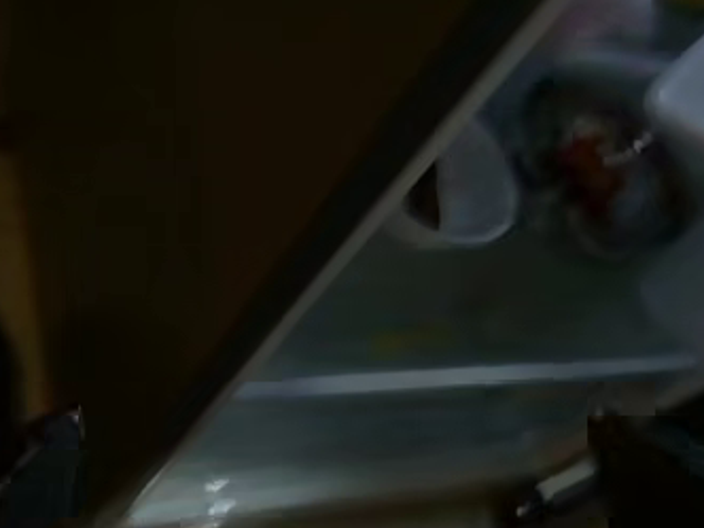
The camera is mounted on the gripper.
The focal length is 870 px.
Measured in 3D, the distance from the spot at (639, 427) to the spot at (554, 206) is 66.9 cm.
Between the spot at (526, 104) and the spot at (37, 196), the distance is 42.6 cm.
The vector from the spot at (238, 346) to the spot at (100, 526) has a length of 29.1 cm.
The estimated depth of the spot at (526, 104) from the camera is 73.0 cm.
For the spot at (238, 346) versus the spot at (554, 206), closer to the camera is the spot at (238, 346).
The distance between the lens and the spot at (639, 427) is 9.9 cm.
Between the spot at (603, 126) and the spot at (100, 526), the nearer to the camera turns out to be the spot at (100, 526).
